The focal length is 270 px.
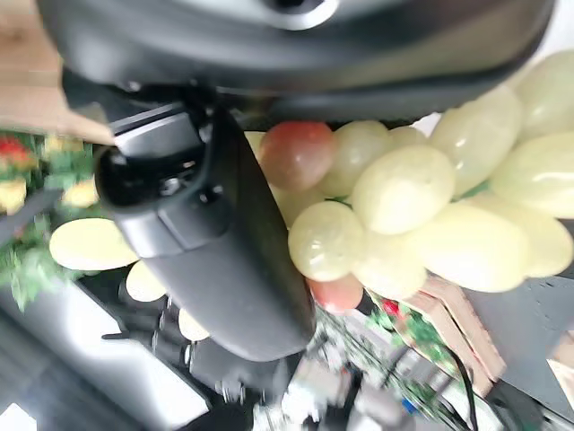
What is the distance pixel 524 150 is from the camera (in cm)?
8.1

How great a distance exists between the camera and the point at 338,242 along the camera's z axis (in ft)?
0.263

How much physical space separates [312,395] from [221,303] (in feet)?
0.806

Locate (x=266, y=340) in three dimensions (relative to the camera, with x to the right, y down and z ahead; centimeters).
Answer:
(-0.6, 3.7, 8.7)

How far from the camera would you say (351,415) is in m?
0.266

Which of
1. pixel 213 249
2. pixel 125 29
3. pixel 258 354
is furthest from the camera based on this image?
pixel 258 354

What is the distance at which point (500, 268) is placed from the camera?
0.245 ft

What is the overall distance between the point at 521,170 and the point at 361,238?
0.168ft

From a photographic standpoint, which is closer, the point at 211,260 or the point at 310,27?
the point at 310,27

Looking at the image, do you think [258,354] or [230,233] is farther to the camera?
[258,354]

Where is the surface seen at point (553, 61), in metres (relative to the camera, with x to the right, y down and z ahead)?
(0.078, -0.047, 0.076)

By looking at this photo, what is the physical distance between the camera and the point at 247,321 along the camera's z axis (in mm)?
79

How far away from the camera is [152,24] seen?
0.131 ft

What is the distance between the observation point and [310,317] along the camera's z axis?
0.096 m

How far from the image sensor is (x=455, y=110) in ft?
0.259

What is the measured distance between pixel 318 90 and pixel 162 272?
0.053m

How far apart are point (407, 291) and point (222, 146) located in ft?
0.235
